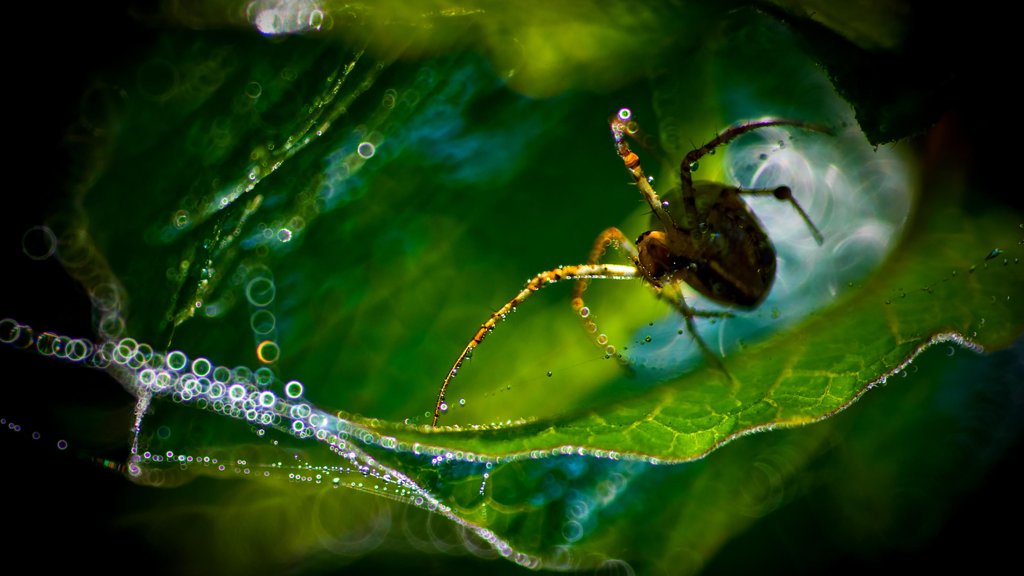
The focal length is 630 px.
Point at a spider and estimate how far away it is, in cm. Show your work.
Position in the image: (674, 249)
Edges: (437, 397), (831, 132)
Size in pixels = sqrt((831 - 437)^2 + (397 - 132)^2) = 475 px
Physical size: about 1.5 cm
Distance from the camera = focal length * physical size / size in pixels = 630 * 1.5 / 475 = 2.0 cm
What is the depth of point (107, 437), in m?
0.018
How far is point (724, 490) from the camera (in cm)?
1.7
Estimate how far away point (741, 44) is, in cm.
1.7
